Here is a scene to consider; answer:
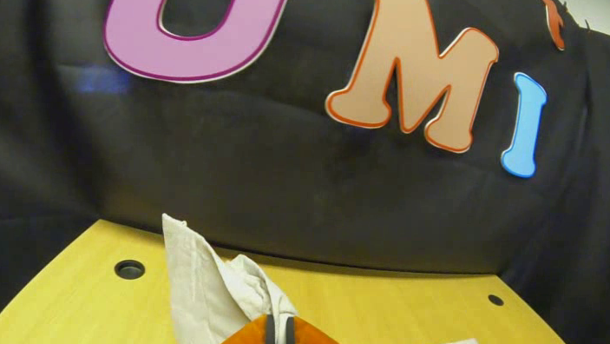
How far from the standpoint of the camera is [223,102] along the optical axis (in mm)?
369

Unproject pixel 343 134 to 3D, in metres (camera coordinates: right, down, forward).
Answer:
(0.058, -0.066, 0.417)

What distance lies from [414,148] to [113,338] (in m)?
0.551

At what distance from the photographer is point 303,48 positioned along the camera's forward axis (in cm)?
35.4

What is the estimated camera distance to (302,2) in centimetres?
32.5

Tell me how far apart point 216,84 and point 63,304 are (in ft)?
1.362

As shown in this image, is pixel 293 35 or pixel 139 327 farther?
pixel 293 35

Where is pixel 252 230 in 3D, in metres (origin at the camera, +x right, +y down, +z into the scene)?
(-0.091, 0.117, 0.472)

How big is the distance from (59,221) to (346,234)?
22.64 inches

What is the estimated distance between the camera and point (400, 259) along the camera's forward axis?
554 mm

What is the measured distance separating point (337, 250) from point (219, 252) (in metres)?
0.230

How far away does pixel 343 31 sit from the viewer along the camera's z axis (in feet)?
1.160

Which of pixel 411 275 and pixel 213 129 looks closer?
pixel 213 129

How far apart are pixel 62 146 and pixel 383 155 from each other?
0.545 m

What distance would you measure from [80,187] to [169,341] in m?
0.340

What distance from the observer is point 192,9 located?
0.992 feet

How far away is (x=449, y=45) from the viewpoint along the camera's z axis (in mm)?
385

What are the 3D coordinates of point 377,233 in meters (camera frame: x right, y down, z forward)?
(0.143, 0.132, 0.512)

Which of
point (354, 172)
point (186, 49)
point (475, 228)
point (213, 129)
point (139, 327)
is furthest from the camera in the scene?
point (475, 228)

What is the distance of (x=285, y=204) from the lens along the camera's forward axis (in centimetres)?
45.6

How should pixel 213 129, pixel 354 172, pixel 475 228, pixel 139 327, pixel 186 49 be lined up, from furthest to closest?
pixel 475 228
pixel 354 172
pixel 213 129
pixel 186 49
pixel 139 327

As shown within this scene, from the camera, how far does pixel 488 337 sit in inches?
14.48
